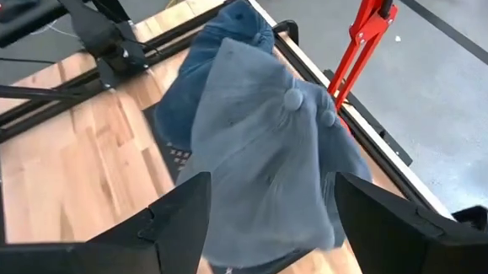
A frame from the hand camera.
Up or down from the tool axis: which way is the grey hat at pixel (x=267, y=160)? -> down
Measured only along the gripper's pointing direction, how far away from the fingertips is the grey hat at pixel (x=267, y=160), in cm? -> 11.1
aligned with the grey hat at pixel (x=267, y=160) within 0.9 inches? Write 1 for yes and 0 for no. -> 0
